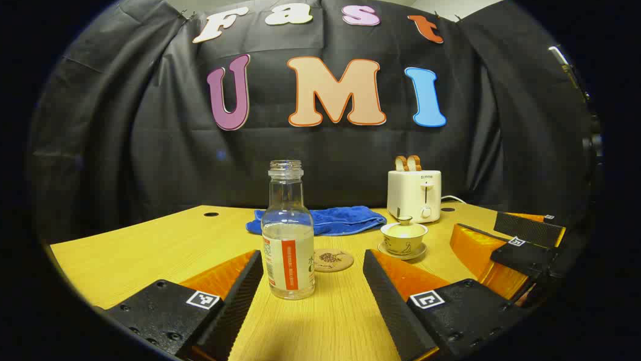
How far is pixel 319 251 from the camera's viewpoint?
35.4cm

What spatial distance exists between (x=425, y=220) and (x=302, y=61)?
0.722 metres

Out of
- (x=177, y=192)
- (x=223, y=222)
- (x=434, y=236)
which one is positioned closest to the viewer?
(x=434, y=236)

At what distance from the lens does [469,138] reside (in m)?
0.624

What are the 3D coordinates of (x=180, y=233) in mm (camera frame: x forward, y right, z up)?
(398, -365, -168)

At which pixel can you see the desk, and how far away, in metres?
(167, 251), 0.290 metres

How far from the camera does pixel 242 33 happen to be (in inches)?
21.93

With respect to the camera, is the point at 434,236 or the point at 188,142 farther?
the point at 188,142

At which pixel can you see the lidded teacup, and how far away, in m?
(403, 238), 0.279 m

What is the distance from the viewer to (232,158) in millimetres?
664

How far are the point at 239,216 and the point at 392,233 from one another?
19.28 inches

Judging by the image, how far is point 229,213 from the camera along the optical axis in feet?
2.097

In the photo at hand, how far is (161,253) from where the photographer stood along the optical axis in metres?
0.273

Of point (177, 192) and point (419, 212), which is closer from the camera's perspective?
point (419, 212)

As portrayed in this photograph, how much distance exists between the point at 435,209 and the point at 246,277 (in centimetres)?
50.9

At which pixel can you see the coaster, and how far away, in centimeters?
(333, 260), 31.6 centimeters

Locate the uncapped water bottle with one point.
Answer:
[288,233]

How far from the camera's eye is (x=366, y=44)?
576 mm

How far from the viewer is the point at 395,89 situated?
1.998 ft

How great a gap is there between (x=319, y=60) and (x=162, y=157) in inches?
30.97

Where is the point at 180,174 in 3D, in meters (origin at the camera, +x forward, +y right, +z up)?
(0.659, -0.586, 0.020)
